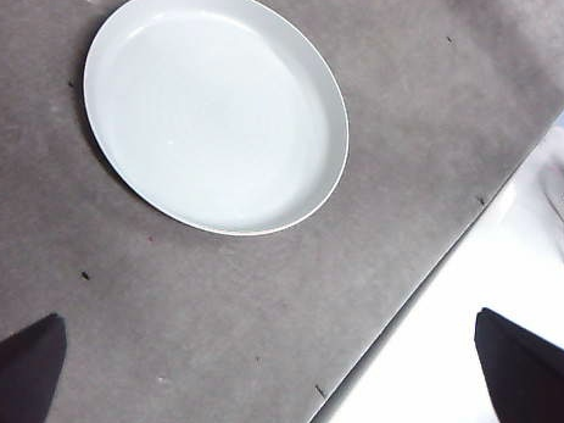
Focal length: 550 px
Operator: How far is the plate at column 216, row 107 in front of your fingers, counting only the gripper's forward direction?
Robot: Ignoring sideways offset, the plate at column 216, row 107 is ahead of the fingertips along the gripper's axis by 278 mm.
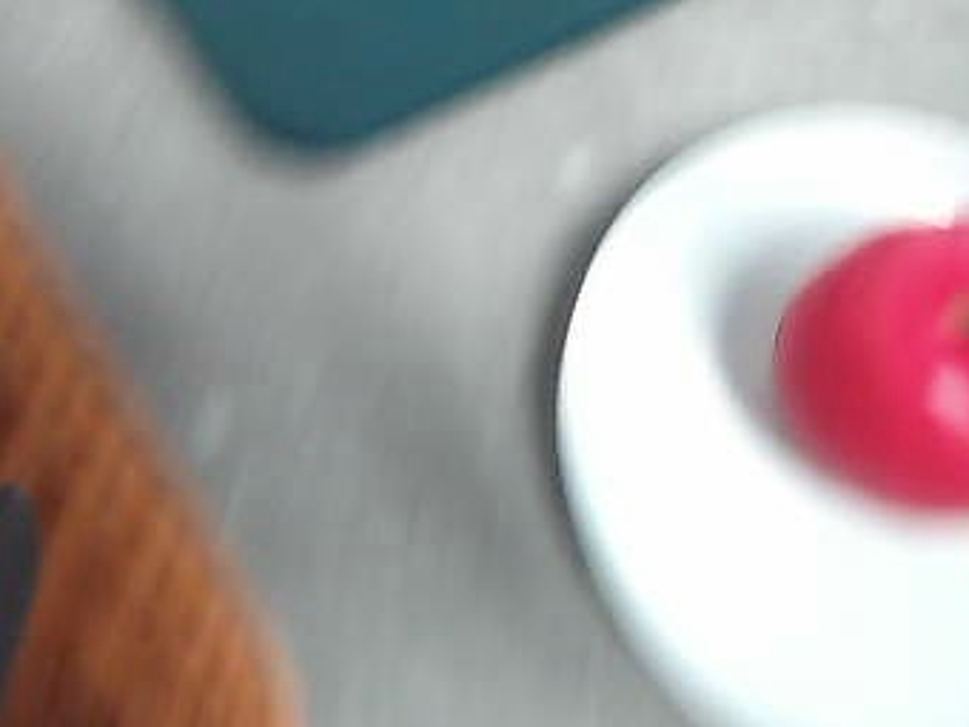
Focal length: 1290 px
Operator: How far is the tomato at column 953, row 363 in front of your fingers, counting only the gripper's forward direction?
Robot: Ignoring sideways offset, the tomato at column 953, row 363 is ahead of the fingertips along the gripper's axis by 150 mm.
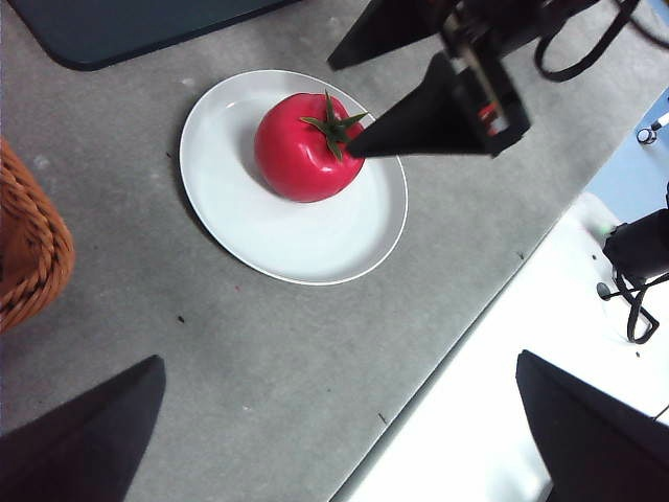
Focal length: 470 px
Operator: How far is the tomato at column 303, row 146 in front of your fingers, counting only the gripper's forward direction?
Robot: Ignoring sideways offset, the tomato at column 303, row 146 is ahead of the fingertips along the gripper's axis by 222 mm.
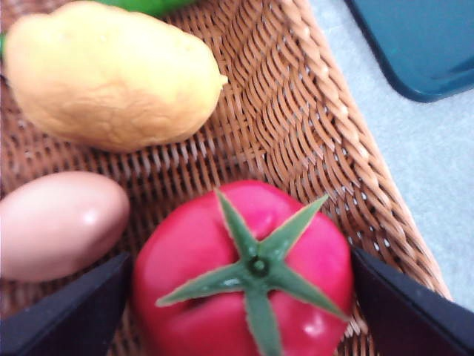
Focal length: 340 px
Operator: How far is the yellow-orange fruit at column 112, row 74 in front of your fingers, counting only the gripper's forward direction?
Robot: Ignoring sideways offset, the yellow-orange fruit at column 112, row 74 is ahead of the fingertips along the gripper's axis by 39 mm.
